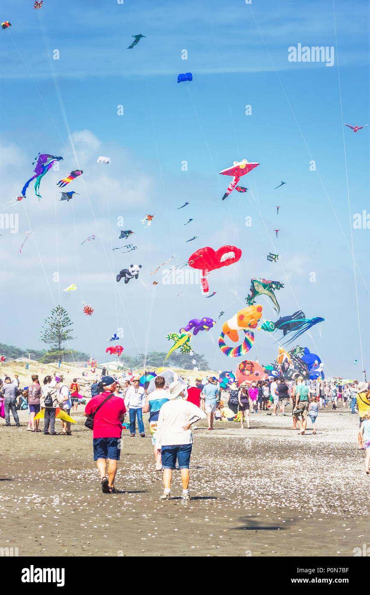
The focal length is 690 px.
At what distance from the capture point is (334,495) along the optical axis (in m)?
11.5

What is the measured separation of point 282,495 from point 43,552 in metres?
5.24

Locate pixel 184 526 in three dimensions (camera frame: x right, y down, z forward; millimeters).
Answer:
(-3, 2871, 8680)

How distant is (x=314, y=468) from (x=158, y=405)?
149 inches

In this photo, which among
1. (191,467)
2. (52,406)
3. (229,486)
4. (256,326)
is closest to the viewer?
(229,486)

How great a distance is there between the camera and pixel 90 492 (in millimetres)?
11320

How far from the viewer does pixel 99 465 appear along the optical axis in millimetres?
11328

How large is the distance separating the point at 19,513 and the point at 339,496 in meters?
5.20

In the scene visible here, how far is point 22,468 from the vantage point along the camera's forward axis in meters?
14.4

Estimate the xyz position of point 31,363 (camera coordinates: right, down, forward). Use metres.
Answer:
(-17.29, 7.38, 77.75)

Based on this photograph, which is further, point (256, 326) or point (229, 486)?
point (256, 326)

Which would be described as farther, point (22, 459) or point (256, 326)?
point (256, 326)

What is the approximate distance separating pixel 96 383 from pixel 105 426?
26.1m

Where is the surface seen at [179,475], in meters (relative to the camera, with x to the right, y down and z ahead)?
(-0.11, 3.58, 13.92)

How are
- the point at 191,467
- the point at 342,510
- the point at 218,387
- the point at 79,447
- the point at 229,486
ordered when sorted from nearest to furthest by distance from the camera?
1. the point at 342,510
2. the point at 229,486
3. the point at 191,467
4. the point at 79,447
5. the point at 218,387

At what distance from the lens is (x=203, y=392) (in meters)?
24.6

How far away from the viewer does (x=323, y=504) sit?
10586mm

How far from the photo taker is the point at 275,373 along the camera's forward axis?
52094 mm

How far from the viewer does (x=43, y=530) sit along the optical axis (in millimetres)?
8266

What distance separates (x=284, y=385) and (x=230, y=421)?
3798mm

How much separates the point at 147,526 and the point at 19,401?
94.7 feet

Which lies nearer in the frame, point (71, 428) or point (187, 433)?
point (187, 433)

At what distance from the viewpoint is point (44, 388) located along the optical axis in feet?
71.1
